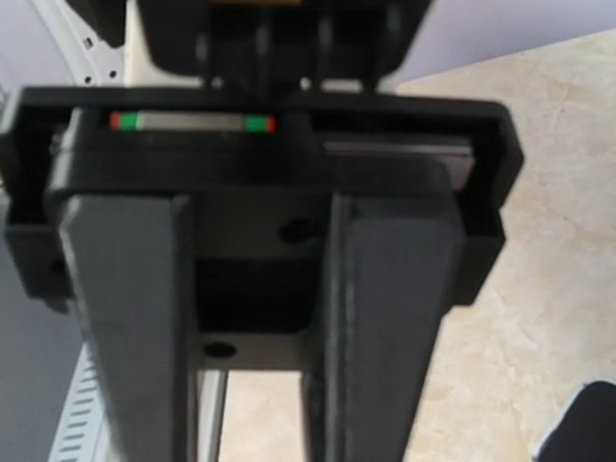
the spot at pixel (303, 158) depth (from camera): 12.1cm
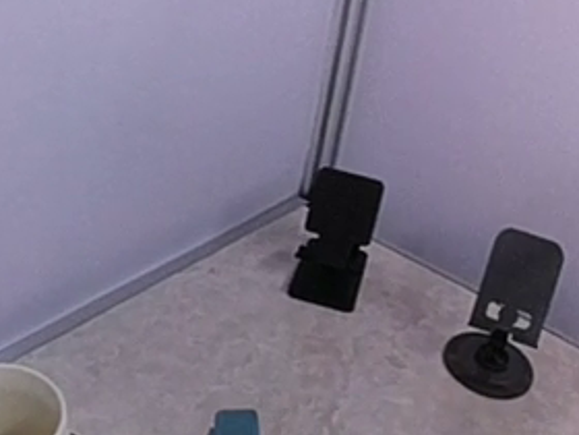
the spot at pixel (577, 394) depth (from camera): 68.3cm
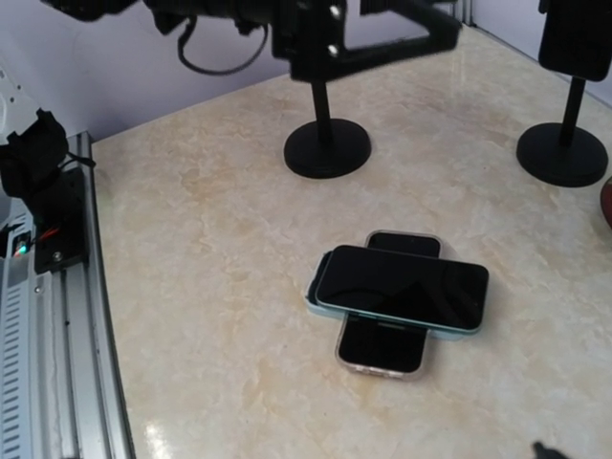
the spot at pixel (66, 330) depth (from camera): 48.4cm
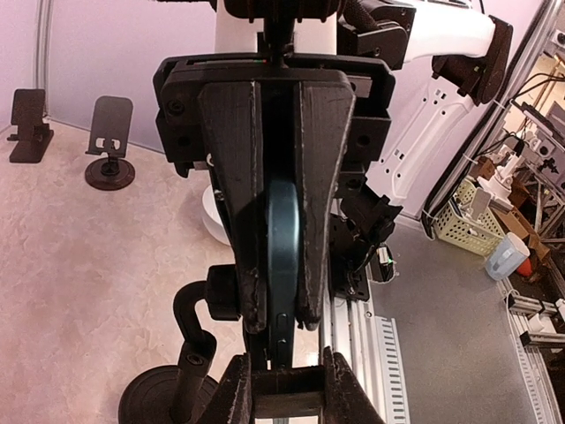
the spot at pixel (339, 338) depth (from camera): 41.1cm
